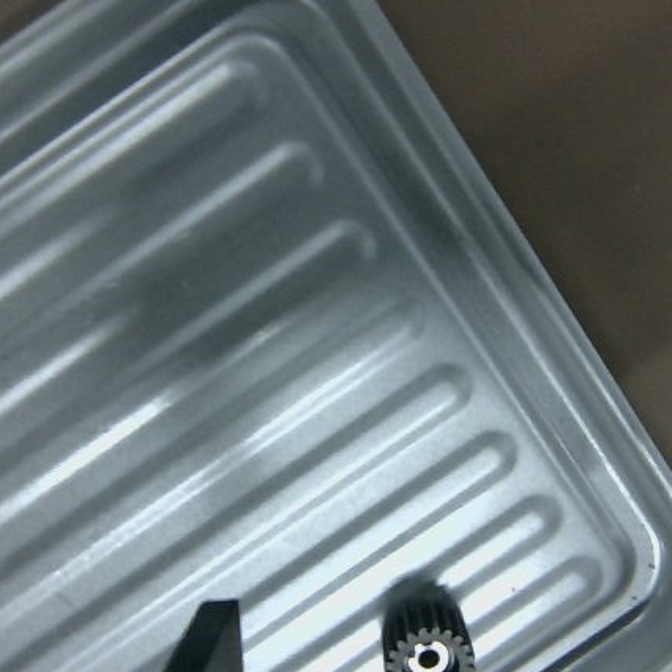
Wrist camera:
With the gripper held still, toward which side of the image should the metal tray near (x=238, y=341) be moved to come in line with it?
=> right
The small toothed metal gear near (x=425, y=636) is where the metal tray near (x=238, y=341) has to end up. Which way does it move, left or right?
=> right
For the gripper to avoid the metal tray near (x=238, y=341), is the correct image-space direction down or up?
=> down
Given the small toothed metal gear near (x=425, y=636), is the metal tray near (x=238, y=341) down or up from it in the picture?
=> up
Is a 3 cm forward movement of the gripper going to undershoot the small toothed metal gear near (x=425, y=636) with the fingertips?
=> nope
